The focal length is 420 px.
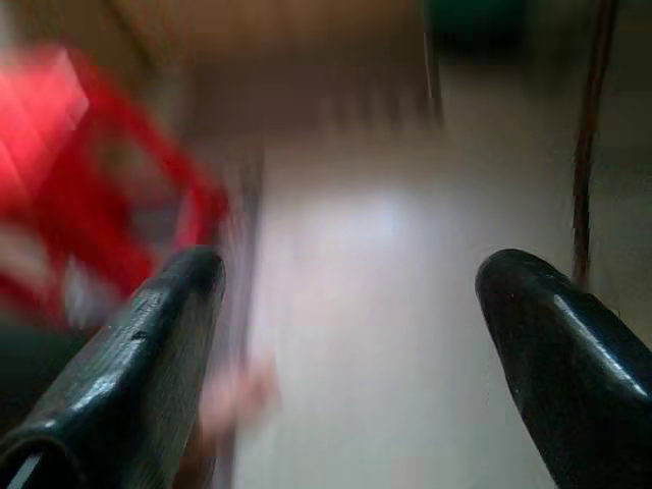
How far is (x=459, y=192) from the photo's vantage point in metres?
0.83

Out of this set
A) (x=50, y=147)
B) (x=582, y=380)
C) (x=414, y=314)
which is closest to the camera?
(x=582, y=380)

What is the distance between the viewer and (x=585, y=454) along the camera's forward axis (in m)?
0.06

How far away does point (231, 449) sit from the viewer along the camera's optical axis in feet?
2.30

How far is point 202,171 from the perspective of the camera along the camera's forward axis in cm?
98.7

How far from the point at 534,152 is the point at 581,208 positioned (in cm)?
17.9

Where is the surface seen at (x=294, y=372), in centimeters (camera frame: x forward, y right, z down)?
(74.8, -6.3, 23.2)

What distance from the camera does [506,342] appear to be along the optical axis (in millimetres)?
87

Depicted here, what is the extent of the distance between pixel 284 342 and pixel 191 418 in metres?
0.71

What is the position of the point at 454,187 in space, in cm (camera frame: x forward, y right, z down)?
(83.8, 25.4, -11.4)

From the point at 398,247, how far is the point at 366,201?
0.405 feet

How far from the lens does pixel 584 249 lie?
719 mm

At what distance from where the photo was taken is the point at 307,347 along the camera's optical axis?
2.497ft

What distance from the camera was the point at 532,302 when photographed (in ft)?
0.26

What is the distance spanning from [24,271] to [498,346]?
93.6 centimetres

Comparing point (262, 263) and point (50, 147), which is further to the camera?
point (262, 263)

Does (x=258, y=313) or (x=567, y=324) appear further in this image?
(x=258, y=313)
